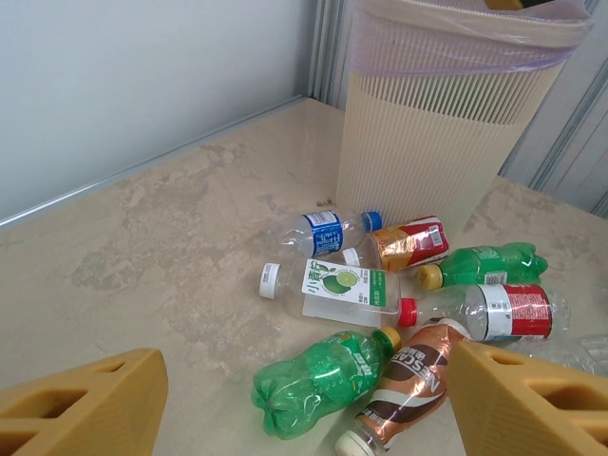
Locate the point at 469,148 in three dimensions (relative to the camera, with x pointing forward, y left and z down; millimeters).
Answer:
(421, -194, -88)

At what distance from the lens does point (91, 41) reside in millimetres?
551

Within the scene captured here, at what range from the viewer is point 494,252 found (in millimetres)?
450

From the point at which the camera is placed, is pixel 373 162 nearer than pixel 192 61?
Yes

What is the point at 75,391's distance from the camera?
0.232 feet

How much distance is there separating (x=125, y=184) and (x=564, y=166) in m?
0.788

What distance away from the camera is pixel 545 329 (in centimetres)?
38.0

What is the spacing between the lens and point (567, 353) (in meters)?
0.402

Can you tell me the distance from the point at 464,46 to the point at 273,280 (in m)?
0.304

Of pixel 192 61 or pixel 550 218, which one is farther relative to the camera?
pixel 192 61

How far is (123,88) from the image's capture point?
0.625m

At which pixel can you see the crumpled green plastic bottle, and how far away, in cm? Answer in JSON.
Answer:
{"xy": [317, 380], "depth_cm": 31.4}

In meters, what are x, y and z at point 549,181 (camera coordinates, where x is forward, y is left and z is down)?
(0.726, -0.494, -0.087)

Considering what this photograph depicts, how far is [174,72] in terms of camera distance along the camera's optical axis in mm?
684

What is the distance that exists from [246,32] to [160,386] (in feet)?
2.679

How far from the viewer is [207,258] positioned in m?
0.481

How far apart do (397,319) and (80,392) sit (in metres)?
0.372

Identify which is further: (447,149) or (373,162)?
(373,162)

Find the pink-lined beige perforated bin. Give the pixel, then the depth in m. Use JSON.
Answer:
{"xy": [427, 152], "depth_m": 0.435}
